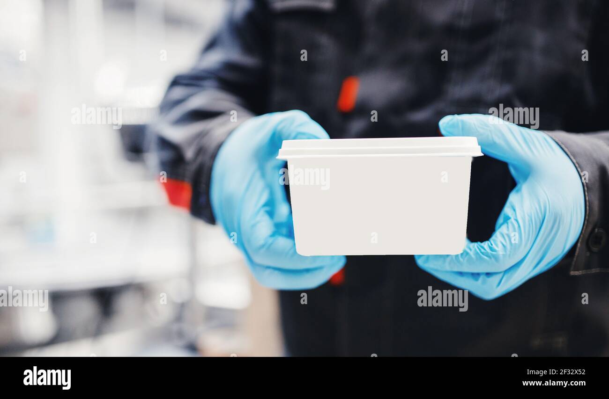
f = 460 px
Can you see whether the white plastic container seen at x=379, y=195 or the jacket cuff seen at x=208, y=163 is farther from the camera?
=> jacket cuff
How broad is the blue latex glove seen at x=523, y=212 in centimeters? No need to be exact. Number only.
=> 11
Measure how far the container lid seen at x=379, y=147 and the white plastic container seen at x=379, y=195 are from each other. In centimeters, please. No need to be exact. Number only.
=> 3
